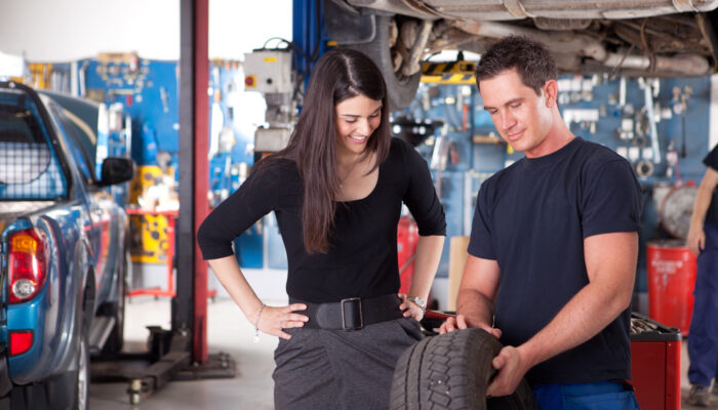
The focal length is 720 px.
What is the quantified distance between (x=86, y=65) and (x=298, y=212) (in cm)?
762

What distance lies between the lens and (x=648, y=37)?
483 centimetres

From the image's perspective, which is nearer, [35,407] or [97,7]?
[35,407]

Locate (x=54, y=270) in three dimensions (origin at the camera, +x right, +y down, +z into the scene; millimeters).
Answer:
(-1303, 279, 3068)

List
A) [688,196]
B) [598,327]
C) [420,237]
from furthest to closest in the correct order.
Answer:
[688,196] → [420,237] → [598,327]

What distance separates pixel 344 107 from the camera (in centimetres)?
198

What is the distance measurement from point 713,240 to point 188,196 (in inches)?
137

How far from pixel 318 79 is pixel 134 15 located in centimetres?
752

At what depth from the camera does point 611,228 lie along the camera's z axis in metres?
1.45

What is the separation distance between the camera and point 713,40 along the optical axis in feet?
12.9

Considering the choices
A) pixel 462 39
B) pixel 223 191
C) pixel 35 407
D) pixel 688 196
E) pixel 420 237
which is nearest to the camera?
pixel 420 237

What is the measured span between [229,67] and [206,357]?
13.5 feet

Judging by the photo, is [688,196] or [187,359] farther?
[688,196]

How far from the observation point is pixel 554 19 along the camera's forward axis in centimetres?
399

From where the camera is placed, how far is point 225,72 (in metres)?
8.37

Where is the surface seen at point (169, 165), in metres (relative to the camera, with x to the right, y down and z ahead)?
(-2.23, -0.47, 8.44)

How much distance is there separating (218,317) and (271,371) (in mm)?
2222

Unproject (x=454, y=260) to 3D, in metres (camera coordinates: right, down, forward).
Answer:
(0.85, 0.49, 6.33)

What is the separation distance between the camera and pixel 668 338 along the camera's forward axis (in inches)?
112

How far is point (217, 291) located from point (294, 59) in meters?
4.71

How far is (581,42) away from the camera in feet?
15.5

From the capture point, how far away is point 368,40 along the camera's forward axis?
3895 mm
